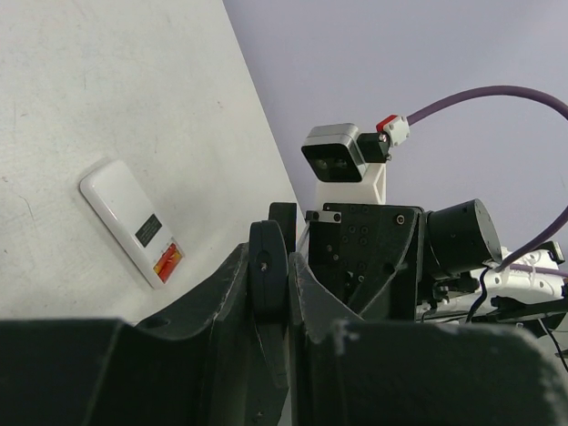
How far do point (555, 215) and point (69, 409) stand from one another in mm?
924

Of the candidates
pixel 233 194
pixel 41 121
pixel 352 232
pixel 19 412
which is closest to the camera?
pixel 19 412

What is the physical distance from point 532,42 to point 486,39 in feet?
0.24

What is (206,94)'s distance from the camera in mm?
558

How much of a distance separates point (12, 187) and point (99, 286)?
105mm

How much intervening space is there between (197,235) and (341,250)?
24.0 cm

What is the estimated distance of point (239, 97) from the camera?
26.39 inches

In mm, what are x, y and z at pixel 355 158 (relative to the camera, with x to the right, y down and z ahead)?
(53, -40, 267)

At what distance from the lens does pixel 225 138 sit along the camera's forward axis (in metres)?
0.58

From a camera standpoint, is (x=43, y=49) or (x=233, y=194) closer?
(x=43, y=49)

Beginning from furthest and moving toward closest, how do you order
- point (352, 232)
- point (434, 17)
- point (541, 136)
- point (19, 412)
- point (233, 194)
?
point (541, 136) > point (434, 17) > point (233, 194) > point (352, 232) > point (19, 412)

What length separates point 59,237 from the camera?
0.29m

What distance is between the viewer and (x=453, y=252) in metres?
0.29

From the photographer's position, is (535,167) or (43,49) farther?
(535,167)

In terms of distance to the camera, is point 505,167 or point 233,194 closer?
point 233,194

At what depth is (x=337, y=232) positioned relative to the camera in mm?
280

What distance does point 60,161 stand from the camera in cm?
30.4

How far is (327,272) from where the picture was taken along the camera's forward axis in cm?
28.0

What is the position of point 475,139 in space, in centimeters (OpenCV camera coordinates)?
(38.7, -14.8, 71.9)

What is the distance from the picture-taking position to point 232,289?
98mm

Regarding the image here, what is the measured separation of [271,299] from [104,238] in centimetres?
26.7

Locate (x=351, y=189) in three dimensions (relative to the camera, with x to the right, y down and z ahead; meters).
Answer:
(0.054, -0.018, 0.285)

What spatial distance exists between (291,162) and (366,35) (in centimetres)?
30.2
